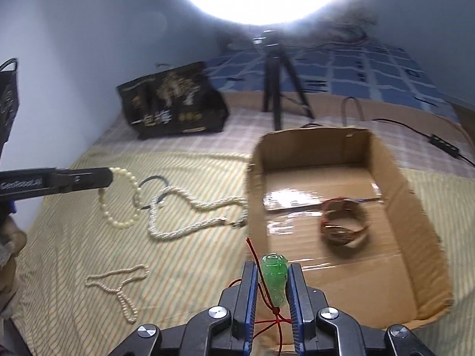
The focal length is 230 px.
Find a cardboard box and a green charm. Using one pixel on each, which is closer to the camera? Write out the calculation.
Cardboard box: at (393, 279), depth ≈ 21.6 cm
Green charm: at (274, 266), depth ≈ 12.3 cm
Depths: 12.3 < 21.6
Answer: green charm
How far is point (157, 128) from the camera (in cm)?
44.7
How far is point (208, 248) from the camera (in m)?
0.275
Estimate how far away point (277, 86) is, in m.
0.356
